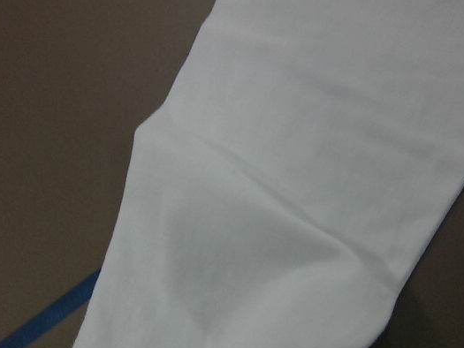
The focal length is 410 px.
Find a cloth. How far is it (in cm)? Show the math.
Position in the image: (318, 135)
Edge pixels: (136, 132), (403, 284)
Apparent size = sqrt((403 - 136)^2 + (284 - 132)^2) = 307 px
Physical size ≈ 15.7 cm
Depth = focal length * physical size / apparent size = 410 * 15.7 / 307 = 21.0 cm
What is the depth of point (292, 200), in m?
0.209
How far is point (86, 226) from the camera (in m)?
0.211
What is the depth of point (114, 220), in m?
0.212
